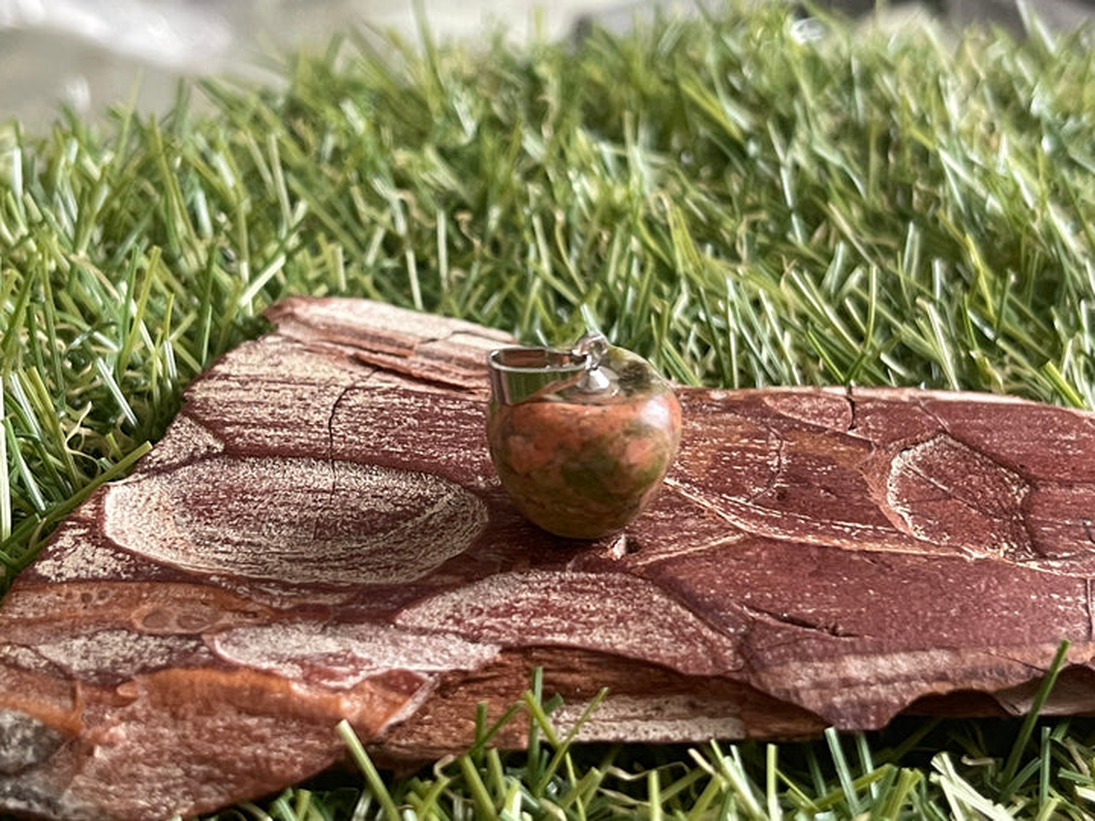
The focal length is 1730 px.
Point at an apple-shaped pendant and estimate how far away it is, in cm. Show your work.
Position in the image: (580, 434)
Opposite edges: (517, 347), (634, 517)
Size in the image = sqrt((634 - 517)**2 + (517 - 347)**2) = 206 px
Real size ~ 1.6 cm
Depth = focal length * real size / size in the image = 1730 * 1.6 / 206 = 13.4 cm
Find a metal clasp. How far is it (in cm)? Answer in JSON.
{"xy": [548, 370], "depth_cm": 13.6}
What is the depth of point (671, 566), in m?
0.14
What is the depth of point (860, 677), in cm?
13.1
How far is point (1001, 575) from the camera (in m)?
0.14
